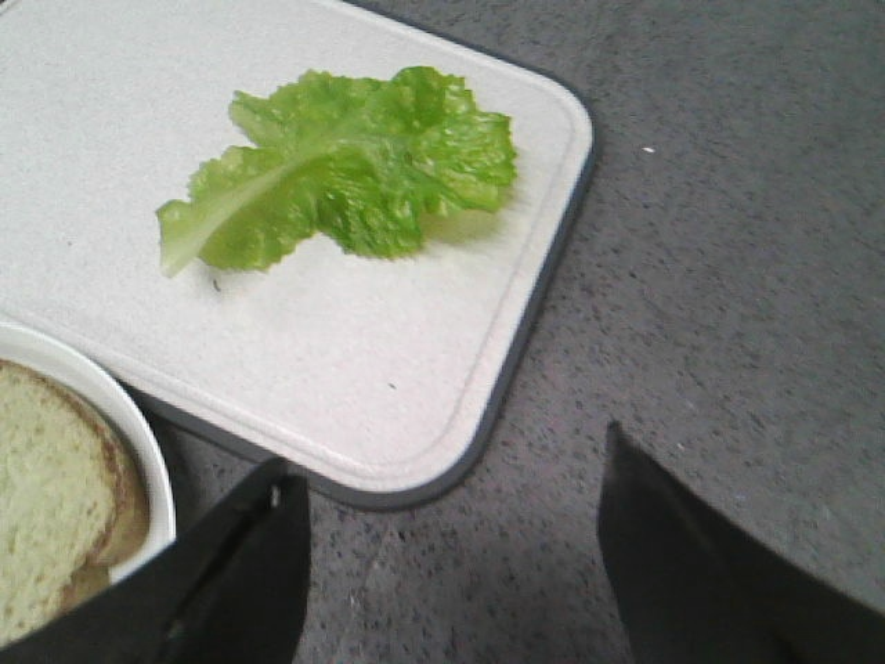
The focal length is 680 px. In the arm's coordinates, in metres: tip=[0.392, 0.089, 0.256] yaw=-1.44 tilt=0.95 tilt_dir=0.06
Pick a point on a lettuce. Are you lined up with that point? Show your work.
Lettuce: at (346, 166)
Going straight down, the gripper lands at: (417, 635)
Gap right in the image ≈ -0.035 m
Gap up in the image ≈ 0.181 m
Image right, in the arm's axes = (cos(yaw), sin(yaw)) = (cos(-1.44), sin(-1.44)) = (0.130, -0.991)
Image up, in the arm's axes = (-sin(yaw), cos(yaw)) = (0.991, 0.130)
Move = gap right × image right + gap up × image up = -0.035 × (0.130, -0.991) + 0.181 × (0.991, 0.130) = (0.175, 0.058) m
Goal = tip + move = (0.392, 0.089) + (0.175, 0.058) = (0.567, 0.147) m
Length of the move = √(0.175² + 0.058²) = 0.184 m
Lined up (within 0.02 m)? 0.184 ≥ 0.02, so no
